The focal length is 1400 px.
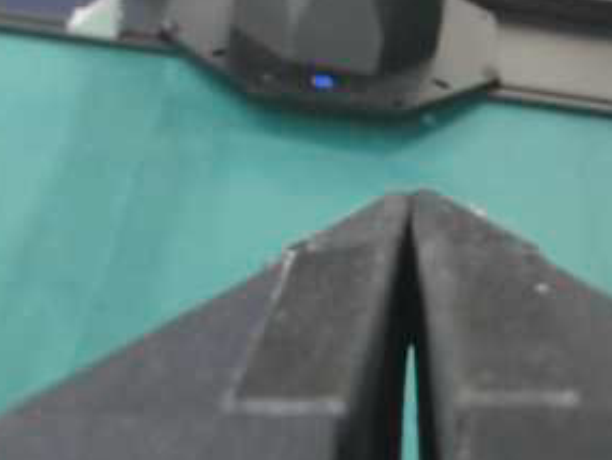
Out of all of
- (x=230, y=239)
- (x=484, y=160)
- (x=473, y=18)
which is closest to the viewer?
(x=230, y=239)

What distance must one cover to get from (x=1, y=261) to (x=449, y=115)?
0.275 m

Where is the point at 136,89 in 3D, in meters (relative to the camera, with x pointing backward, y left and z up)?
(-0.749, 0.090, 0.075)

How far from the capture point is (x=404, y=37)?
75.4 centimetres

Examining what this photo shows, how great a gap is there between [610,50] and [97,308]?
1.339 ft

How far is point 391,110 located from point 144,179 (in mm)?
141

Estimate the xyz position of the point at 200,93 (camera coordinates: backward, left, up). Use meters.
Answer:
(-0.756, 0.056, 0.074)

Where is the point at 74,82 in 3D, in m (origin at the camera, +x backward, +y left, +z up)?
(-0.747, 0.122, 0.078)

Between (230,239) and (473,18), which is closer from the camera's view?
(230,239)

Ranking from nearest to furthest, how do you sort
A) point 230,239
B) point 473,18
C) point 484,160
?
point 230,239, point 484,160, point 473,18

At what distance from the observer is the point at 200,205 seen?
0.667 meters

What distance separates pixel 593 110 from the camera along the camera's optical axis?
789 mm

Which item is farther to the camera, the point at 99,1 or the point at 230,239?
the point at 99,1

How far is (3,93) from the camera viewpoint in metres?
0.729

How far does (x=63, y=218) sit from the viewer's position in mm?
643

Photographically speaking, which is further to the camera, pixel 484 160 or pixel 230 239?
pixel 484 160

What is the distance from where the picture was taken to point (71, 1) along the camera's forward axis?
2.698 feet

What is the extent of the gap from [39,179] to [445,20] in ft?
0.920

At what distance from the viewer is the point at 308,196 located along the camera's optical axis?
684 mm

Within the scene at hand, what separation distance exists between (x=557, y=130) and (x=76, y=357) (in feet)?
1.079

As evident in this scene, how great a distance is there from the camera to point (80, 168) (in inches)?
26.72

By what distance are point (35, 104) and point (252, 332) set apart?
2.092 feet

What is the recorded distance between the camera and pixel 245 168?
69.8 centimetres
